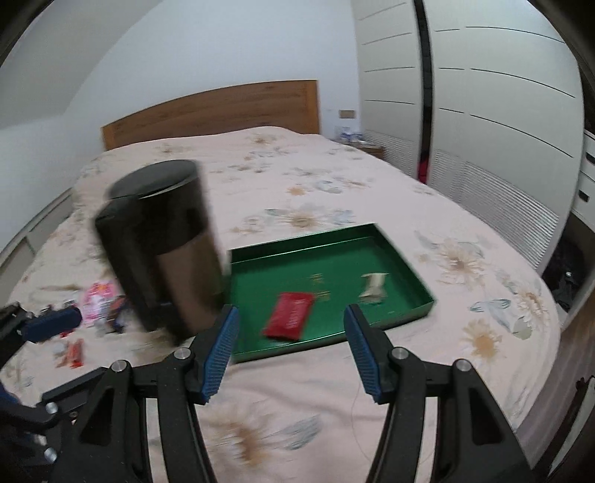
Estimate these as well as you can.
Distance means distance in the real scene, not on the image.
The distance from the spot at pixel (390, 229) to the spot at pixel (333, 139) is 173.5 centimetres.
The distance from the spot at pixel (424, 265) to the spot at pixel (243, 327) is 33.8 centimetres.
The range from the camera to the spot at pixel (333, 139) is 191.6 centimetres.
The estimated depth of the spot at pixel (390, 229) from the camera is 48.2 centimetres.
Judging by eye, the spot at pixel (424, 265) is 37.7 centimetres from the camera.
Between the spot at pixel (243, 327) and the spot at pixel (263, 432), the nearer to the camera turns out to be the spot at pixel (263, 432).
